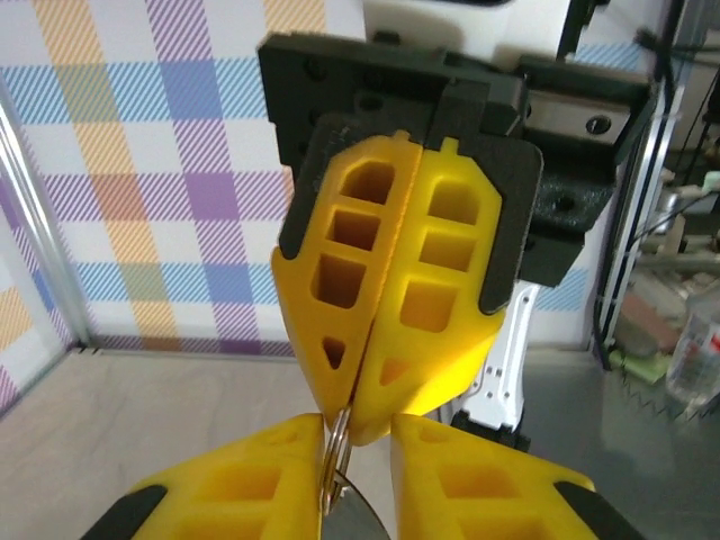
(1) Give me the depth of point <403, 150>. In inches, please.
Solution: 3.8 inches
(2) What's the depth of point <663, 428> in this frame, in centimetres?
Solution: 65.5 centimetres
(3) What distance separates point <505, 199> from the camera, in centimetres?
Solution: 9.2 centimetres
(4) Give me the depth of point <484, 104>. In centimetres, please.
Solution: 9.8 centimetres
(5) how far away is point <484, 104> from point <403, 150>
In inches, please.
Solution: 0.8 inches
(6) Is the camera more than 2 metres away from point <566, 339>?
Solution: no
